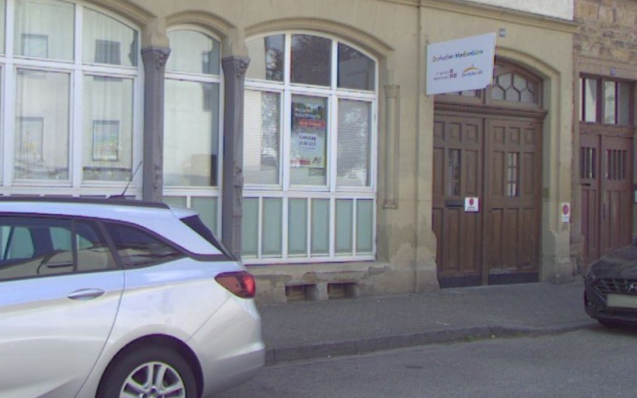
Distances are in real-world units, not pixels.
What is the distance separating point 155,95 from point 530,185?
24.0 feet

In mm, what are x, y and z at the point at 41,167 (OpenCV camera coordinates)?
(-3251, -348, 8825)

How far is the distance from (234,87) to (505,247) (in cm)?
587

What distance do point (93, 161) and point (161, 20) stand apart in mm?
1844

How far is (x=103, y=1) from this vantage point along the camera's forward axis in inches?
346

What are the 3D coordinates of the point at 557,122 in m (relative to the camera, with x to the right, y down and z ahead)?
(3.84, -1.22, 13.83)

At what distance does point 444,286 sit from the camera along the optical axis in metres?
11.9

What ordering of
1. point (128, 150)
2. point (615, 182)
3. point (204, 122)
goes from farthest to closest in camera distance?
point (615, 182)
point (204, 122)
point (128, 150)

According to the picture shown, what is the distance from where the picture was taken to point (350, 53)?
1279 centimetres

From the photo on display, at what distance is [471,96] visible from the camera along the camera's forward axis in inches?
506

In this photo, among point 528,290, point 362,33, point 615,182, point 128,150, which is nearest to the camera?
point 128,150

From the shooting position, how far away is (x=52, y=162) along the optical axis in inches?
349

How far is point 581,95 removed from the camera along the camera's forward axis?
16.3 m

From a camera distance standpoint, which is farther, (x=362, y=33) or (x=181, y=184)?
(x=362, y=33)

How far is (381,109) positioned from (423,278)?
2.44m

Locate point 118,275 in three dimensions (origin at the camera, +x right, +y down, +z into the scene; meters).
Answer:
(-1.18, 0.43, 4.49)

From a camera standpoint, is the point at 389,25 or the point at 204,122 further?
the point at 389,25

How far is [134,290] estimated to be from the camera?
4483 millimetres

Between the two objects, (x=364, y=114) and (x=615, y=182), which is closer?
(x=364, y=114)

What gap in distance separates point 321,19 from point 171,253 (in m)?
6.58

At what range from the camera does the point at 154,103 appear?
906 centimetres

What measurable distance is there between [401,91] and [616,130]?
18.4 ft

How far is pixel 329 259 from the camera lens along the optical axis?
1082cm
